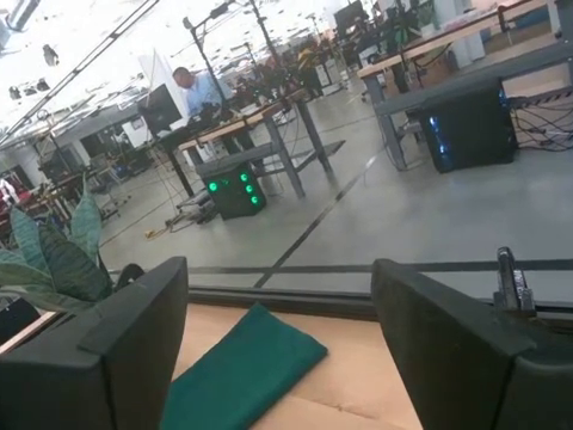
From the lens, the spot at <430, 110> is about 247.4cm away.
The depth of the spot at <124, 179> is 298.9cm.
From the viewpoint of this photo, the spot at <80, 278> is 41.1cm away.
